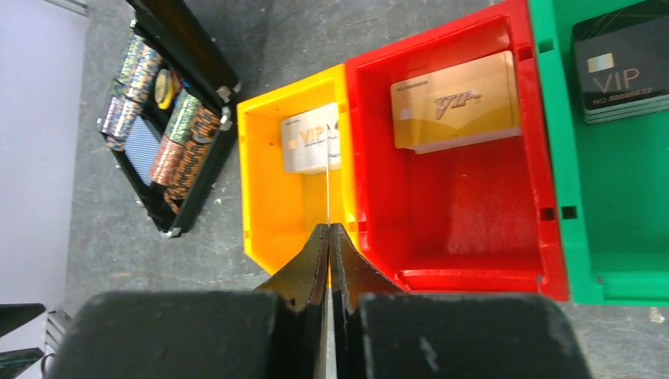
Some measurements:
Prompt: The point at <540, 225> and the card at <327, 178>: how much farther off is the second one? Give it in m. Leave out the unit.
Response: 0.157

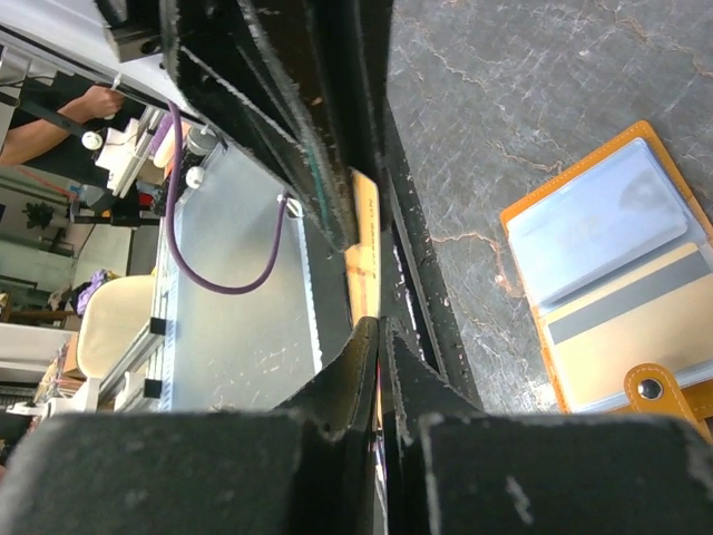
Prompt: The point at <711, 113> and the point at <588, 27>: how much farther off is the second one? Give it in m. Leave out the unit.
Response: 0.075

